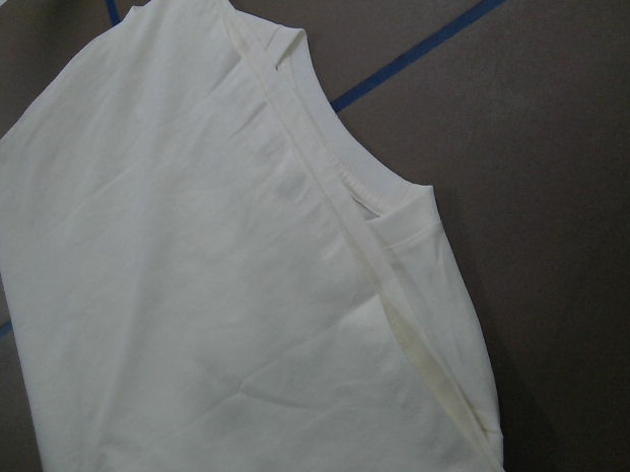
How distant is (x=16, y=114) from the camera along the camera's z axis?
500 millimetres

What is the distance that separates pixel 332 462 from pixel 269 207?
0.166 meters

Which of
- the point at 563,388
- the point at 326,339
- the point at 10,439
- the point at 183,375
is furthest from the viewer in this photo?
the point at 10,439

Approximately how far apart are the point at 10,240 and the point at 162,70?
217 millimetres

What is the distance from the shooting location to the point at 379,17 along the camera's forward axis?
13.06 inches

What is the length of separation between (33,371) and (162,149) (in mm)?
209

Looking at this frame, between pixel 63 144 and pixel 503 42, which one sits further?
pixel 63 144

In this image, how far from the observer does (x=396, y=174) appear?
298 mm

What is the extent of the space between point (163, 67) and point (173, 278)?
19.6cm

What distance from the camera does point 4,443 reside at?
1.265ft

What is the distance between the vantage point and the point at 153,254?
0.360m

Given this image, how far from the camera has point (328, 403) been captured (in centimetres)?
27.6

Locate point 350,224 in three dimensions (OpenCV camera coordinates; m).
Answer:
(0.023, -0.007, 0.299)

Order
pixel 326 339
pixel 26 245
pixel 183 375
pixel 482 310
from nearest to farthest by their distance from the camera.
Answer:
1. pixel 482 310
2. pixel 326 339
3. pixel 183 375
4. pixel 26 245

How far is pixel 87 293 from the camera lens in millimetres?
382

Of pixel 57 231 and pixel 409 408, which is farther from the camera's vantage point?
pixel 57 231

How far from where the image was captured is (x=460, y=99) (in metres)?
0.291

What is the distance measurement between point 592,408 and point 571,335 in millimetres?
35

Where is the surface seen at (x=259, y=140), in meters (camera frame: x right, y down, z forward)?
(-0.041, -0.071, 0.347)

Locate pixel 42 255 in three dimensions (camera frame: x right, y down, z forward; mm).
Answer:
(-244, 17, 420)

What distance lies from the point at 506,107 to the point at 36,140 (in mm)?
438

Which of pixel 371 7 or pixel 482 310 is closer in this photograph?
pixel 482 310

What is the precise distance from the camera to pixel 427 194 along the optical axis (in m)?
0.279
